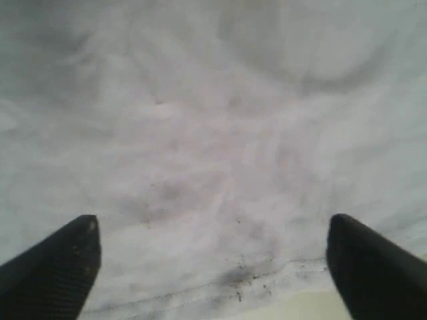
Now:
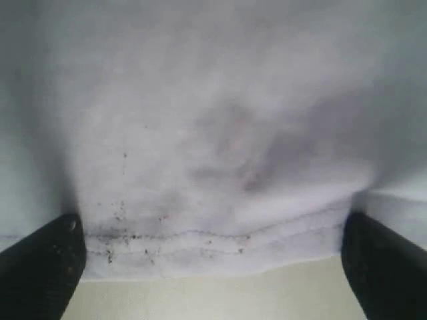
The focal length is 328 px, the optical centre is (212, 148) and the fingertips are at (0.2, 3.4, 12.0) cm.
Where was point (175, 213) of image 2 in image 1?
[278, 252]
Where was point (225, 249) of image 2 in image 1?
[314, 269]
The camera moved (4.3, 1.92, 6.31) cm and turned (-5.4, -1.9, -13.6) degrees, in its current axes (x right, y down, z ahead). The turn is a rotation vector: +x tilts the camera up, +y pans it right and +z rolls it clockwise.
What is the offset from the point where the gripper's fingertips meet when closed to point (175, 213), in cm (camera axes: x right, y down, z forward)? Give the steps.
Match in image 1: (278, 252)
Lens distortion: small
Corrected for the turn = (278, 252) rotated by (5.4, 1.9, 13.6) degrees = (265, 233)
Shift in x = 265 - 175 = 90 px
Pixels from centre = 265 - 212 = 53 px
Depth = (focal length × move right - pixels from centre × move ahead) / shift = (328 × 4.3 - 53 × 6.31) / 90 = (1410.4 - 334.43) / 90 = 1075.97 / 90 = 12.0 cm
Right of the camera = (x - centre x) × depth / focal length = (175 - 212) × 12.0 / 328 = -1.4 cm
Down from the camera = (y - centre y) × depth / focal length = (213 - 148) × 12.0 / 328 = 2.4 cm
Offset = (right, down, depth) - fingertips = (-1.4, 2.4, 12.0) - (0.2, 3.4, 12.0) = (-1.6, -1.0, 0.0) cm
Would closing now pinch that exact spot? yes
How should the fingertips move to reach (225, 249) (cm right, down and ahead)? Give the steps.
Match in image 1: (314, 269)
Lens distortion: small
Corrected for the turn = (314, 269) rotated by (5.4, 1.9, 13.6) degrees = (295, 257)
Shift in x = 295 - 225 = 70 px
Pixels from centre = 295 - 212 = 83 px
Depth = (focal length × move right - pixels from centre × move ahead) / shift = (328 × 4.3 - 83 × 6.31) / 70 = (1410.4 - 523.73) / 70 = 886.67 / 70 = 12.7 cm
Right of the camera = (x - centre x) × depth / focal length = (225 - 212) × 12.7 / 328 = 0.5 cm
Down from the camera = (y - centre y) × depth / focal length = (249 - 148) × 12.7 / 328 = 3.9 cm
Offset = (right, down, depth) - fingertips = (0.5, 3.9, 12.7) - (0.2, 3.4, 12.0) = (0.3, 0.5, 0.7) cm
Would closing now pinch that exact spot? yes
